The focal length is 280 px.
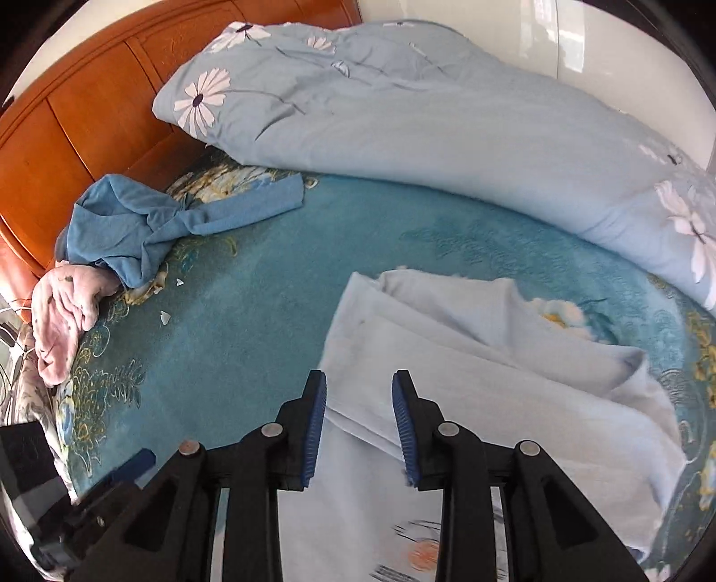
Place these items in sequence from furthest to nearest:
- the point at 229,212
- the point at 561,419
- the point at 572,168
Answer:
the point at 229,212 → the point at 572,168 → the point at 561,419

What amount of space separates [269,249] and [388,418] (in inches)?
9.65

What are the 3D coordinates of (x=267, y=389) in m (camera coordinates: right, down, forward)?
(-0.078, 0.071, 0.225)

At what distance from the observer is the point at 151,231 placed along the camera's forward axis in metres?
0.358

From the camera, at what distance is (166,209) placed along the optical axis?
385 mm

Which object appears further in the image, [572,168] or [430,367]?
[572,168]

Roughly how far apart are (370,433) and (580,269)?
267 millimetres

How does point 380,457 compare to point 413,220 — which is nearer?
point 380,457

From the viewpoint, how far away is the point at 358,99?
0.423 metres

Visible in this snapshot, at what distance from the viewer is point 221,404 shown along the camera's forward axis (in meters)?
0.223

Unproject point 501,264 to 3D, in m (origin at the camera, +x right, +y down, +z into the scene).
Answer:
(0.145, -0.044, 0.247)

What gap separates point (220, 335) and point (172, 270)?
7.51 inches

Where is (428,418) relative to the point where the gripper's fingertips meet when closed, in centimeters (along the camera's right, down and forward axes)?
(2.3, 0.1, -4.4)

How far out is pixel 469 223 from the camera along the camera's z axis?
0.283 metres

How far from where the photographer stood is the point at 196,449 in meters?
0.064

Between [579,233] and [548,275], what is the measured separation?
0.081m

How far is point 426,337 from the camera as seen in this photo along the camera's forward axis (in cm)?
21.0

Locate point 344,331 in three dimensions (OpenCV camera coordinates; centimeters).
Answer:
(-1.0, 1.9, 22.4)

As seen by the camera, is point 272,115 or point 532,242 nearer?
point 532,242

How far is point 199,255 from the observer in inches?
14.00

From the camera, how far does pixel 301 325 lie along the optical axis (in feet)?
0.837

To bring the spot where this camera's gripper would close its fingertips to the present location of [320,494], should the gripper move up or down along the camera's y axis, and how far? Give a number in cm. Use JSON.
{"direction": "down", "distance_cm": 10.0}

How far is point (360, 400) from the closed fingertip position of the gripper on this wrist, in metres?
0.065

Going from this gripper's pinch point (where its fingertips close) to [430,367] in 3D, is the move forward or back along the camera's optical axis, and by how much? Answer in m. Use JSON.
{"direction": "forward", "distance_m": 0.065}

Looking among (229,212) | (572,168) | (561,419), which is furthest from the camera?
(229,212)

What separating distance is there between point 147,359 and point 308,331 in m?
0.226

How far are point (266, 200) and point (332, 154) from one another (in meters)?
0.120
